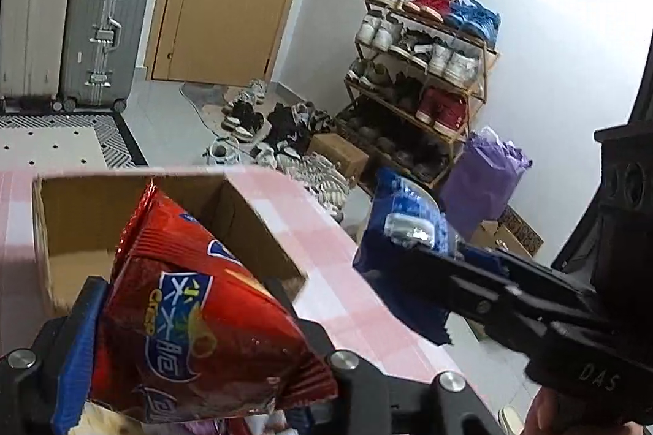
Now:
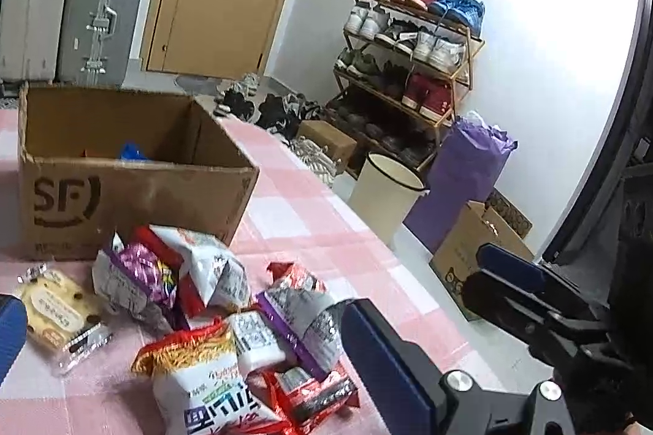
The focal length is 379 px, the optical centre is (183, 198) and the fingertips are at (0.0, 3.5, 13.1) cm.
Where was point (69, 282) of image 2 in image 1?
[112, 415]
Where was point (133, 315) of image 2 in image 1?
out of view
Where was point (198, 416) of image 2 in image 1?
out of view
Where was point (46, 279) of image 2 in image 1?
[89, 414]
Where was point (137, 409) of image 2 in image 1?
out of view
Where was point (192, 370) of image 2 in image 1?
out of view
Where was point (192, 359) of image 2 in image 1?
out of view
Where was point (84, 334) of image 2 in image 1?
out of view
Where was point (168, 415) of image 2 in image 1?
out of view
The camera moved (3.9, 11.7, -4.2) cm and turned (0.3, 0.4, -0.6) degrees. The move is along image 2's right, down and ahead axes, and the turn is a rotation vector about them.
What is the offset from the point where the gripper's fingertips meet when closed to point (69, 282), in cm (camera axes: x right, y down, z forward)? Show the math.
Match in image 1: (112, 415)
Lens distortion: too large to triangulate
Estimated depth: about 33.8 cm
Right of the camera: about -10.7 cm
Down from the camera: about 7.9 cm
From the fingertips = (right, down, depth) - fingertips = (-10.7, 7.9, 33.8) - (0.0, 3.5, 13.1) = (-10.7, 4.4, 20.7) cm
Would the fingertips close on that exact spot? no
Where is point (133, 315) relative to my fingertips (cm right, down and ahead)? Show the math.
Match in image 1: out of view, so can't triangulate
Estimated depth: about 32.7 cm
Right of the camera: about -4.5 cm
Down from the camera: about 10.5 cm
From the fingertips = (right, down, depth) - fingertips = (-4.5, 10.5, 32.7) - (0.0, 3.5, 13.1) = (-4.5, 7.0, 19.6) cm
Would the fingertips close on that exact spot? no
